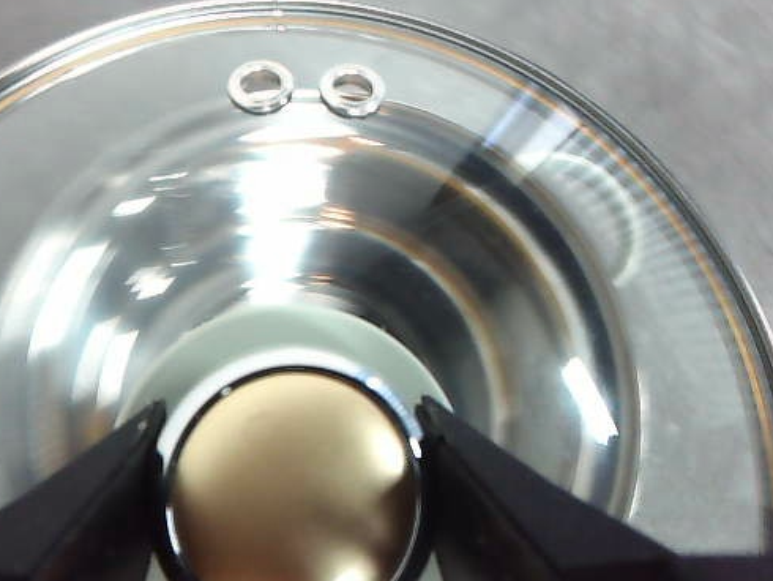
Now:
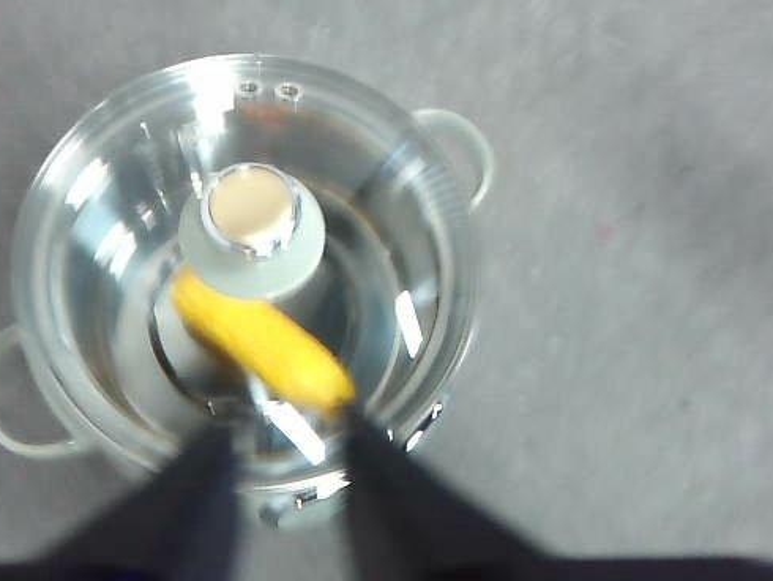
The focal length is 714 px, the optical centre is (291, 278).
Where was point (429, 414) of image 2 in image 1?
out of view
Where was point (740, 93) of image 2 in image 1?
out of view
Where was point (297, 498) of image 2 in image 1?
out of view
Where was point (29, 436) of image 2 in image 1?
hidden
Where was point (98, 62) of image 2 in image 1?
hidden
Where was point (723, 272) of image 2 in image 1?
out of view
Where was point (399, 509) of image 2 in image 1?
on the gripper
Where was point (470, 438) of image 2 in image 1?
hidden
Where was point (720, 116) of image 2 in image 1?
out of view
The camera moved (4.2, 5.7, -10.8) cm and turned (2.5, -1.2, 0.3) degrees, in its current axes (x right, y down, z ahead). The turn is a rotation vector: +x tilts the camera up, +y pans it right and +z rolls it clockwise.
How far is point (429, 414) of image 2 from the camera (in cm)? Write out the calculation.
Match in image 1: out of view, so can't triangulate
Depth by eye ≈ 35.7 cm
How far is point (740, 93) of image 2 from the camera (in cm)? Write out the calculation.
Match in image 1: out of view, so can't triangulate
Depth by eye ≈ 59.3 cm
